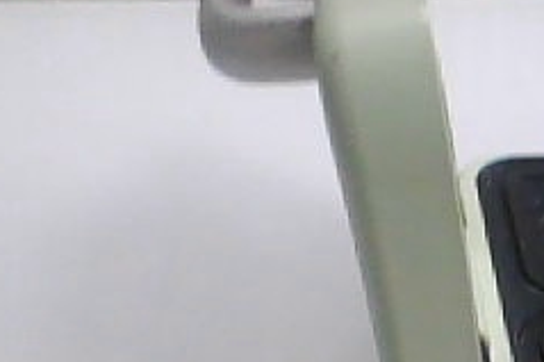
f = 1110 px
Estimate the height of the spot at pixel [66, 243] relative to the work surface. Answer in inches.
About 0.0 inches.
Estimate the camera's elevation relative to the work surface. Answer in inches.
About 14.1 inches.
